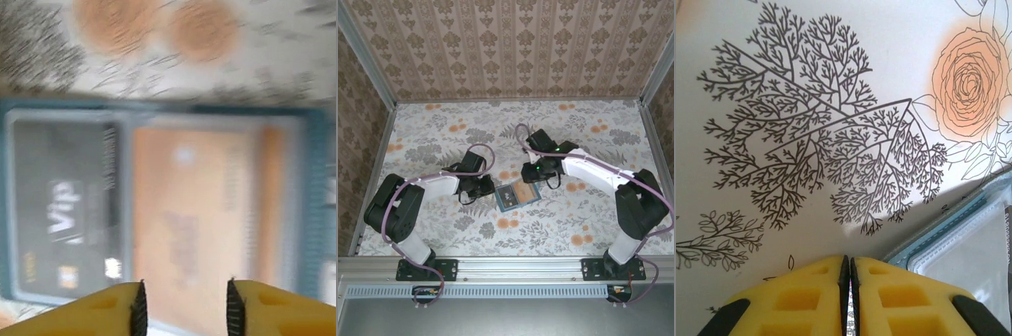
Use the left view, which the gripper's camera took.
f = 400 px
How far is it from the black card at <64, 209> over to the orange card at <205, 209>? Measure in cm. Round it. 7
Camera-to-pixel <141, 260> range? Measure in cm. Round it. 18
Between pixel <48, 250> and the card holder at <159, 209>, what's the distance? Measure in cm. Round it. 6
What's the spatial distance between pixel <140, 78> and pixel <141, 260>? Measure in cm. Round it. 8
